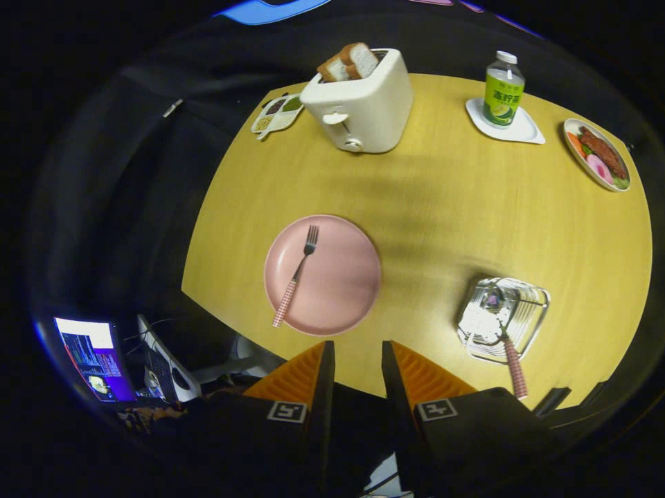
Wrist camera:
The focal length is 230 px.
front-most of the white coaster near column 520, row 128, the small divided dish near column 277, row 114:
the white coaster
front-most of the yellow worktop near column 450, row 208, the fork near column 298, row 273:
the yellow worktop
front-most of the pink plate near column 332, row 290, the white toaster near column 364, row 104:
the white toaster
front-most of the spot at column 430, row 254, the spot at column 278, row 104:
the spot at column 430, row 254
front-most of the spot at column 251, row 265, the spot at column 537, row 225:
the spot at column 537, row 225
